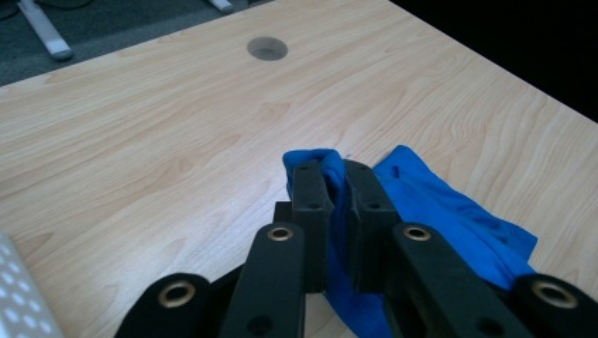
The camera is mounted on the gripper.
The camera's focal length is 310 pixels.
which farther the surface at <124, 80> or the surface at <136, 166>: The surface at <124, 80>
foreground pick, the surface at <62, 158> vs the surface at <35, 24>: The surface at <62, 158>
the surface at <155, 140> depth value: 28 centimeters
depth of the surface at <52, 113>: 28 centimeters
direct distance the surface at <202, 155>–the surface at <35, 24>: 148 centimeters
the surface at <202, 155> depth value: 27 centimeters
